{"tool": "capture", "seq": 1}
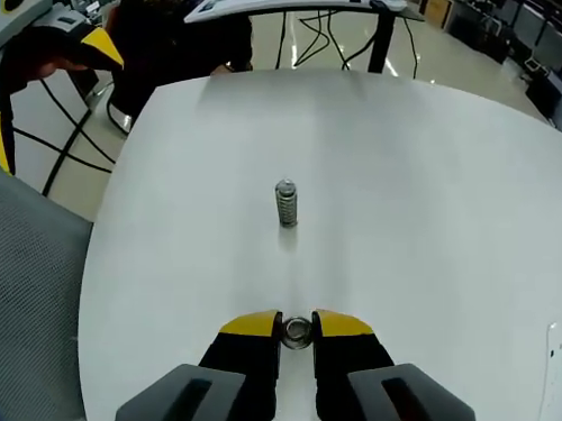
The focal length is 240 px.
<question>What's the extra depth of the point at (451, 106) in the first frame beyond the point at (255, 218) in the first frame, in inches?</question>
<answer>3.2</answer>
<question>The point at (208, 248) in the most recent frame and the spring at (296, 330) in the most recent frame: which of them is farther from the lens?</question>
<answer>point at (208, 248) in the most recent frame</answer>
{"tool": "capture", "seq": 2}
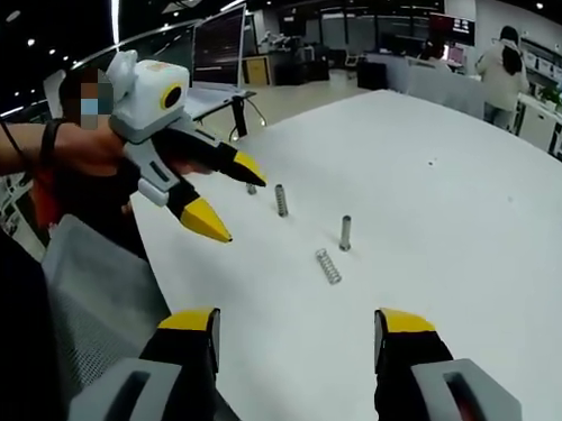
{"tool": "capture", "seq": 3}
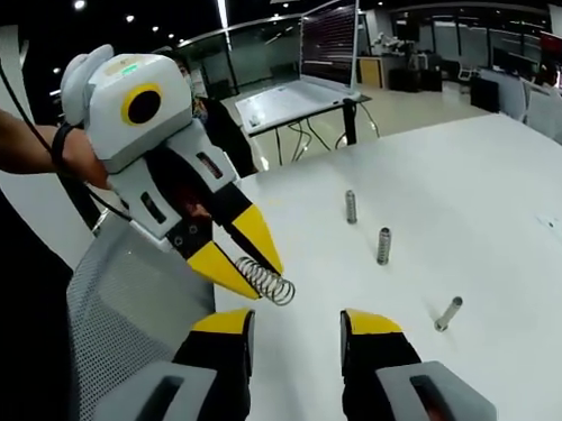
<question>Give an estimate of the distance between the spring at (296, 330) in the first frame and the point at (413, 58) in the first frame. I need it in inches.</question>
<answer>109.5</answer>
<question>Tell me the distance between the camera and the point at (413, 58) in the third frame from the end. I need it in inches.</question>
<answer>73.1</answer>
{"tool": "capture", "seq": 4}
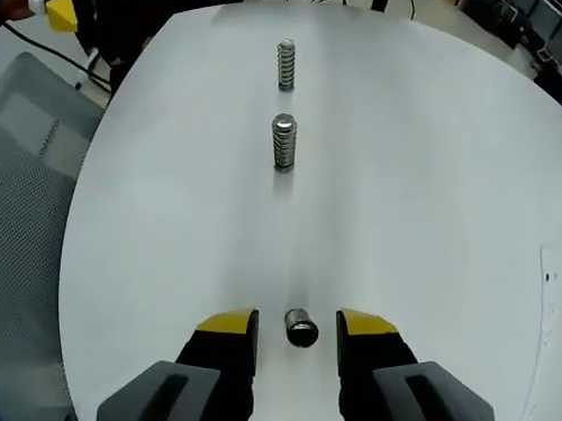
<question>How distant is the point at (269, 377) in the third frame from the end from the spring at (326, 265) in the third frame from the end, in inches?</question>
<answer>6.5</answer>
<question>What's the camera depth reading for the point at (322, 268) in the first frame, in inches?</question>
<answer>7.6</answer>
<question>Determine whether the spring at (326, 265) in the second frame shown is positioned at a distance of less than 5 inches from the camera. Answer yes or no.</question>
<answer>no</answer>
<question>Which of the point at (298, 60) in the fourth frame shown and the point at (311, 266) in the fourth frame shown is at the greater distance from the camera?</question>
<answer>point at (298, 60) in the fourth frame shown</answer>
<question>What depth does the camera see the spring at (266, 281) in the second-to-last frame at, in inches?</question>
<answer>5.7</answer>
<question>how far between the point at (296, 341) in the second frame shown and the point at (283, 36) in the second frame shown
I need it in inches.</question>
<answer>232.3</answer>
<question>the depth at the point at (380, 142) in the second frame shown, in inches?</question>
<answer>22.5</answer>
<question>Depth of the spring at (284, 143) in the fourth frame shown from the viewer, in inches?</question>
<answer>6.1</answer>
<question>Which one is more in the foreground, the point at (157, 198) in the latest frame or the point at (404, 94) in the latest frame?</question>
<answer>point at (157, 198) in the latest frame</answer>
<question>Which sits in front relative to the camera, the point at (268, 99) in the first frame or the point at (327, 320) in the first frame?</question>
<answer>point at (327, 320) in the first frame</answer>
